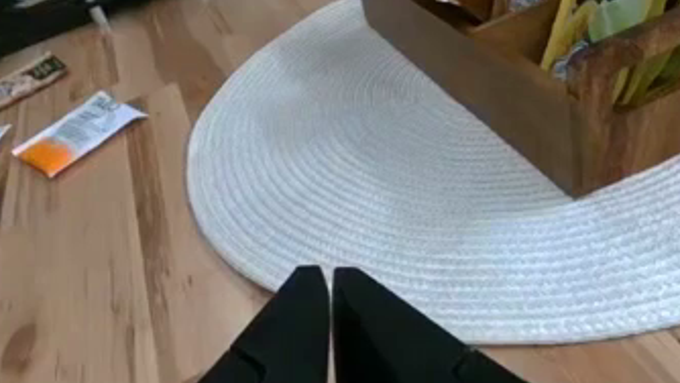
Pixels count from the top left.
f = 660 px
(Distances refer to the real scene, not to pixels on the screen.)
distance from the point at (269, 269) to the point at (461, 104) is roughly 14 centimetres
The point at (389, 172) lies at a distance from the point at (656, 29) of about 13 centimetres.
Taking depth into account, the point at (31, 276) and the point at (267, 353) are 31 centimetres apart.
In camera coordinates, the point at (461, 104) has a depth of 37 centimetres.
Depth-wise, of the point at (267, 353) and the point at (269, 269), the nearer is the point at (267, 353).
In this photo, of the point at (31, 276) and the point at (656, 29), the more distant one is the point at (31, 276).
The estimated depth of the point at (27, 237) from the camera is 37 centimetres.
